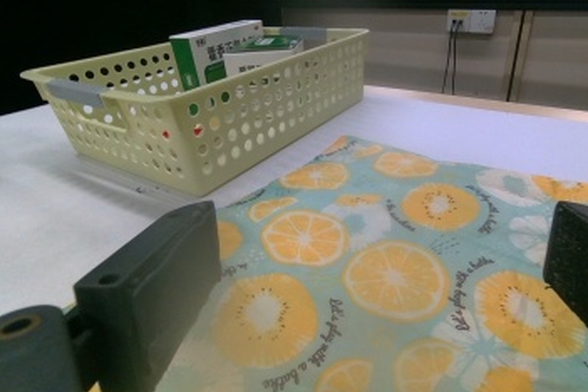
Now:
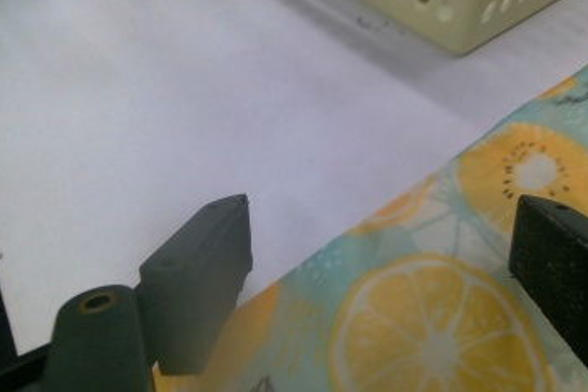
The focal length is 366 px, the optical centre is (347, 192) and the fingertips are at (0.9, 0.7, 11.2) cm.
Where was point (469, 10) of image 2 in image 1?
[191, 169]
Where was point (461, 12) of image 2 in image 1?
[187, 171]
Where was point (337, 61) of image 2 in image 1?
[113, 217]
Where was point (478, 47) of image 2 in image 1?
[216, 189]
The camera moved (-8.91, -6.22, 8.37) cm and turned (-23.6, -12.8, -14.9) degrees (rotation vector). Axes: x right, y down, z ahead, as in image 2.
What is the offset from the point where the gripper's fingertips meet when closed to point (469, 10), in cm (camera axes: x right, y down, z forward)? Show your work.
Match in image 1: (191, 169)
Lens distortion: small
With the camera's turn undone = (191, 169) rotated by (23.6, 12.8, 14.9) degrees = (298, -21)
Shift in x = 298 - 469 = -171 px
Pixels from centre = 298 - 347 = -49 px
Depth = (focal length × move right - pixels from centre × move ahead) / shift = (366 × (-8.91) - (-49) × 8.37) / (-171) = (-3261.06 - (-410.13)) / (-171) = -2850.93 / (-171) = 16.7 cm
Right of the camera = (x - centre x) × depth / focal length = (469 - 347) × 16.7 / 366 = 5.6 cm
Down from the camera = (y - centre y) × depth / focal length = (10 - 192) × 16.7 / 366 = -8.3 cm
From the fingertips = (right, down, depth) - fingertips = (5.6, -8.3, 16.7) - (0.9, 0.7, 11.2) = (4.7, -9.0, 5.5) cm
Is that point where the fingertips would close? no
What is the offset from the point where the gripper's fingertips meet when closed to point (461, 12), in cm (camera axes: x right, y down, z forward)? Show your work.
Match in image 1: (187, 171)
Lens distortion: small
With the camera's turn undone = (187, 171) rotated by (23.6, 12.8, 14.9) degrees = (294, -20)
Shift in x = 294 - 461 = -167 px
Pixels from centre = 294 - 347 = -53 px
Depth = (focal length × move right - pixels from centre × move ahead) / shift = (366 × (-8.91) - (-53) × 8.37) / (-167) = (-3261.06 - (-443.61)) / (-167) = -2817.45 / (-167) = 16.9 cm
Right of the camera = (x - centre x) × depth / focal length = (461 - 347) × 16.9 / 366 = 5.3 cm
Down from the camera = (y - centre y) × depth / focal length = (12 - 192) × 16.9 / 366 = -8.3 cm
From the fingertips = (right, down, depth) - fingertips = (5.3, -8.3, 16.9) - (0.9, 0.7, 11.2) = (4.4, -9.0, 5.7) cm
Is that point where the fingertips would close? no
